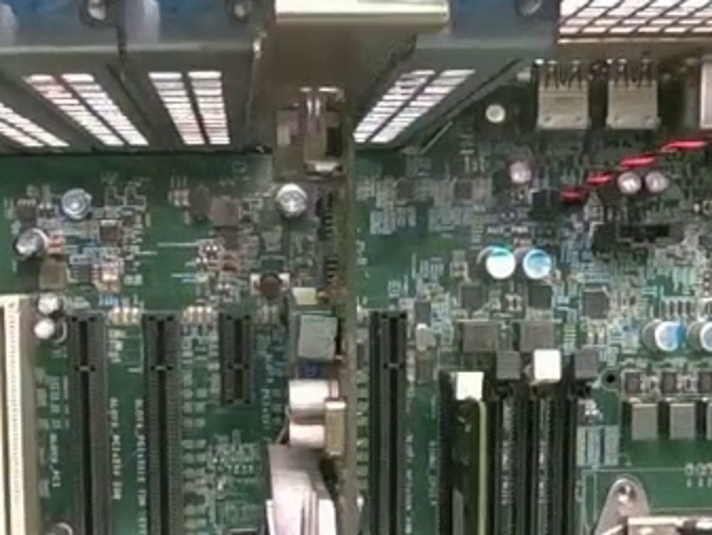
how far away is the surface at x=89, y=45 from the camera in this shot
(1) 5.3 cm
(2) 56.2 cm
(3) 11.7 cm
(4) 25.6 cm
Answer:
(3) 11.7 cm
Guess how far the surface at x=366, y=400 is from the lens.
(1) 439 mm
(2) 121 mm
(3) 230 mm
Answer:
(3) 230 mm
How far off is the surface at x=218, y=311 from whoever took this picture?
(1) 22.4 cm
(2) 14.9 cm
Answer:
(1) 22.4 cm
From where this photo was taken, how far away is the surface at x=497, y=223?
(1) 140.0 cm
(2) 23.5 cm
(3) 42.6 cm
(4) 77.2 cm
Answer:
(2) 23.5 cm
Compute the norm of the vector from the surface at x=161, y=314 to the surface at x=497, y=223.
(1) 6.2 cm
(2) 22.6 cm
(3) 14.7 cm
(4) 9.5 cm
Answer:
(4) 9.5 cm
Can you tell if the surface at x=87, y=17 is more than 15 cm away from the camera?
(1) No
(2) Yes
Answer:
(1) No
